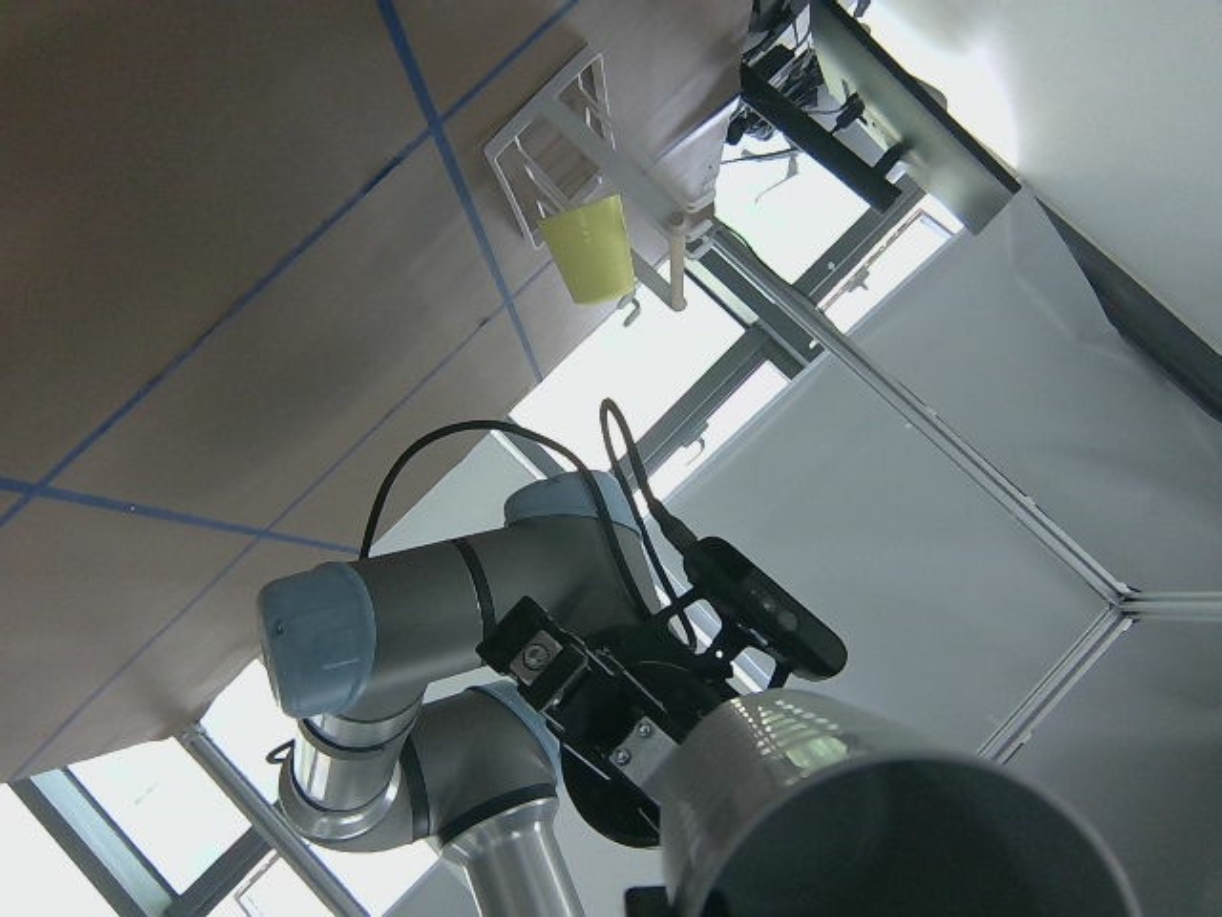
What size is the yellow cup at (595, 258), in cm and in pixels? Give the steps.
Actual size: about 7.9 cm
Edge pixels: (579, 209), (610, 299)
Size in the image = sqrt((610 - 579)^2 + (299 - 209)^2) = 95 px
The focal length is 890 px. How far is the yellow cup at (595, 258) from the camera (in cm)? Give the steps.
Distance = focal length * actual size / size in the image = 890 * 7.9 / 95 = 74.0 cm
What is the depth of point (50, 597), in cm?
76.2
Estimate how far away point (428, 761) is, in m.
0.688
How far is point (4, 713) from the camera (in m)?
0.861
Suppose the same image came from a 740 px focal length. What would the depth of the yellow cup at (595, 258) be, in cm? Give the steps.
Distance = focal length * actual size / size in the image = 740 * 7.9 / 95 = 61.5 cm
